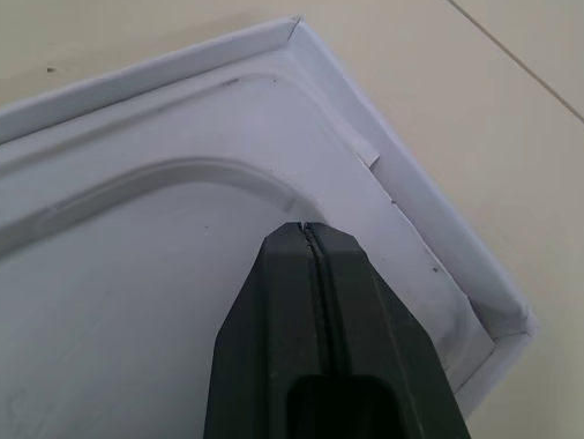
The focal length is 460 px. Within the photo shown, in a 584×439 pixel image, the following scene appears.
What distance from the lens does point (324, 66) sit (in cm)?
11.9

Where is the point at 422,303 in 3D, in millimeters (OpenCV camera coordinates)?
(29, 19, 104)

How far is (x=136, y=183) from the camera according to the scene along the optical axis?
9.3 centimetres

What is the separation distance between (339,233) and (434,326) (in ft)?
0.113

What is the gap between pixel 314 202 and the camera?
0.106 metres

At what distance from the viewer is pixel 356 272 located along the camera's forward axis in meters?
0.072

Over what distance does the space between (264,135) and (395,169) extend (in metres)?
0.033

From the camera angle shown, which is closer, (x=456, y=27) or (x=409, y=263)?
(x=409, y=263)

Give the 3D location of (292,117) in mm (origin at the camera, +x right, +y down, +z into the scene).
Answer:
(0, -26, 114)

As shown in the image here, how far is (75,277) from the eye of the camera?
0.083 meters

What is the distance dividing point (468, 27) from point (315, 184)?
112mm

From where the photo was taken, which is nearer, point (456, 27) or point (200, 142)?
point (200, 142)

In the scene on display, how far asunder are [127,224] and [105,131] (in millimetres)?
21

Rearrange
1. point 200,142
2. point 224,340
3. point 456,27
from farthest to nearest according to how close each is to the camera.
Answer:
point 456,27
point 200,142
point 224,340

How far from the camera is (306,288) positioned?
0.069 metres

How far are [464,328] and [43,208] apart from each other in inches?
3.62

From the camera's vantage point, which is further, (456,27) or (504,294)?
(456,27)

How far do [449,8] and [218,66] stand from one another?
111 millimetres

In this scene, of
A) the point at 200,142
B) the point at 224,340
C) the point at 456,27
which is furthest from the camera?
the point at 456,27

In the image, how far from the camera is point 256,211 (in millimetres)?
102

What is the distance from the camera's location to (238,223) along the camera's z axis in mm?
100

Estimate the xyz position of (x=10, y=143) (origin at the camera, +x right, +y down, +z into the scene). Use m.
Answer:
(-0.056, -0.015, 0.086)

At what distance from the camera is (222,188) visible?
0.100 meters
